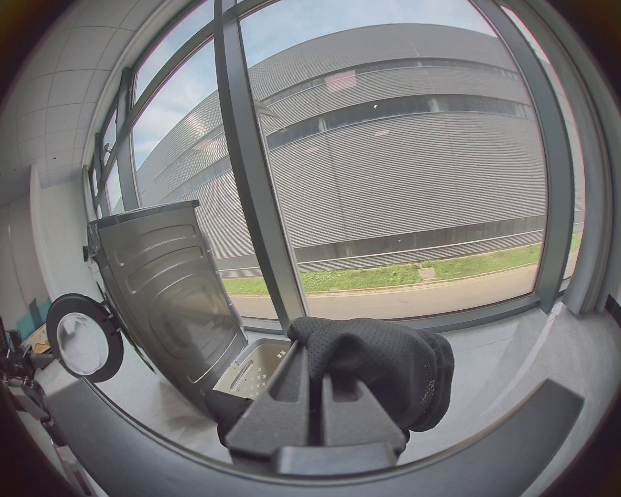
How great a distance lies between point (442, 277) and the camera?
61.5cm

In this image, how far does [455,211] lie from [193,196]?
1320mm

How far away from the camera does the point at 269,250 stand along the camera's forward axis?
682mm

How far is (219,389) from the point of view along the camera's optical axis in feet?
1.01

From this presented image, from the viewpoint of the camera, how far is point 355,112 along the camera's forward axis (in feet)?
1.69

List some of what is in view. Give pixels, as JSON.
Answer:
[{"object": "washer door", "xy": [83, 336]}, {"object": "cloth", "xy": [381, 363]}]

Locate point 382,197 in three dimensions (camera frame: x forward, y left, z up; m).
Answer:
(0.592, -0.268, 0.193)

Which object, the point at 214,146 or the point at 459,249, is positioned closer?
the point at 459,249

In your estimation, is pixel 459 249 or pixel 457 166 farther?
pixel 459 249

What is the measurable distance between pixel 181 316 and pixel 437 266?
985 millimetres

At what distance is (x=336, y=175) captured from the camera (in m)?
0.61

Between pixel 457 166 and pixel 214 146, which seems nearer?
pixel 457 166

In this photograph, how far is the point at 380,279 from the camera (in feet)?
2.33

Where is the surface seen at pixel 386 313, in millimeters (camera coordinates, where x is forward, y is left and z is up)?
(750, -365, -317)

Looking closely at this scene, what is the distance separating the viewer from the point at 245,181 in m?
0.59

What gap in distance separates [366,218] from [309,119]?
46.4 centimetres

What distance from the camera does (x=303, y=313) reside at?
2.867 ft

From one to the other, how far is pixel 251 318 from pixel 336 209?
2.871 ft
